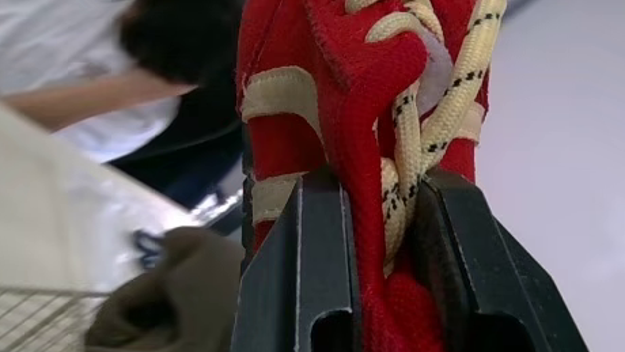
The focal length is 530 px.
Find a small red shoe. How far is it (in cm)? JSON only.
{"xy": [351, 83], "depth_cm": 7.9}
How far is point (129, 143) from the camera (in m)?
0.972
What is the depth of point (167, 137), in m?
1.009
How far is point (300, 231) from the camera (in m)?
0.071
